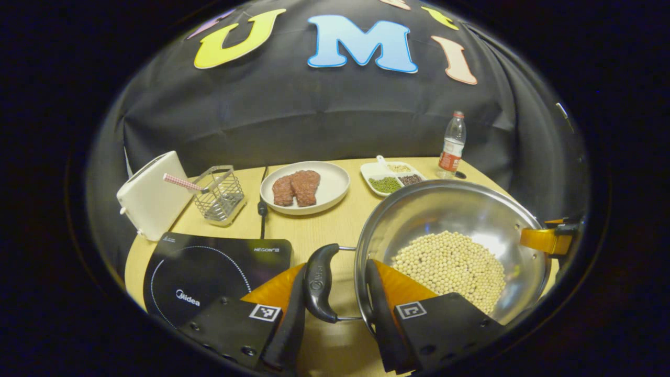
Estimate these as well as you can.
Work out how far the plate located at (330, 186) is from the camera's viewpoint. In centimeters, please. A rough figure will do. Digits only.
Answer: 41
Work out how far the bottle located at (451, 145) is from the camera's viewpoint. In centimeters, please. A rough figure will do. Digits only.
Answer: 36
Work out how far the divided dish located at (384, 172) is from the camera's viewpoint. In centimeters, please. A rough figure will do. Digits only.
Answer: 44
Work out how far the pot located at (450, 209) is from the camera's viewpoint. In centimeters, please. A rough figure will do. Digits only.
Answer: 21
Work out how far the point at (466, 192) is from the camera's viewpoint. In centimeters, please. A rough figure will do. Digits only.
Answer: 20
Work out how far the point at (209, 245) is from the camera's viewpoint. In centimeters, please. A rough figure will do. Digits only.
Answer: 17
